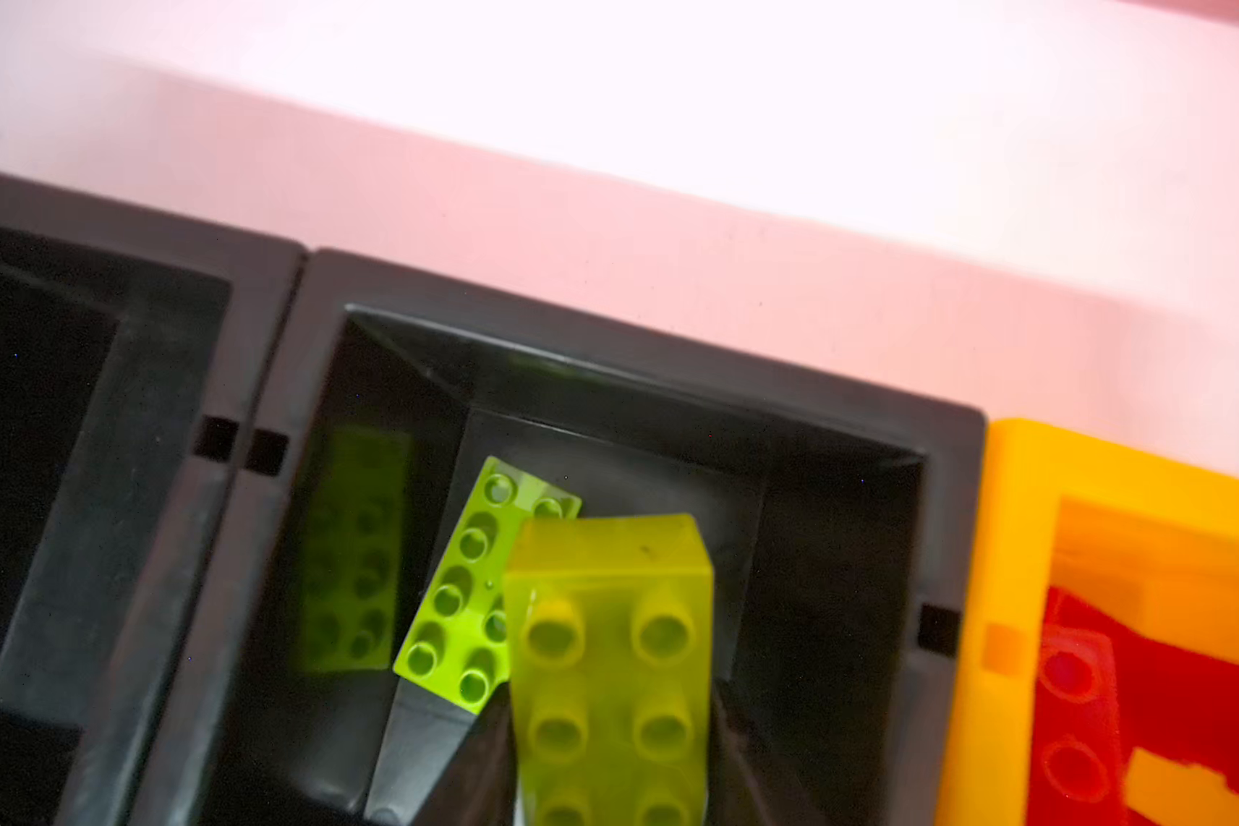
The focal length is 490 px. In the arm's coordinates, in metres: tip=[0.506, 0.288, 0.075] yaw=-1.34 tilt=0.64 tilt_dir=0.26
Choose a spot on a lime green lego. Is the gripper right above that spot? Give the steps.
Lime green lego: at (609, 677)
Spot straight below the gripper: (600, 709)
Offset right in the picture ≈ 0.001 m
Offset up in the picture ≈ 0.010 m
Picture right, in the arm's axes = (cos(yaw), sin(yaw)) = (cos(-1.34), sin(-1.34)) = (0.229, -0.973)
Picture up, in the arm's axes = (-sin(yaw), cos(yaw)) = (0.973, 0.229)
Move = offset right × picture right + offset up × picture up = 0.001 × (0.229, -0.973) + 0.010 × (0.973, 0.229) = (0.010, 0.001) m
Target = tip + move = (0.506, 0.288) + (0.010, 0.001) = (0.516, 0.289) m
Distance to move = √(0.010² + 0.001²) = 0.010 m
Lined up (within 0.02 m)? 0.010 < 0.02, so yes
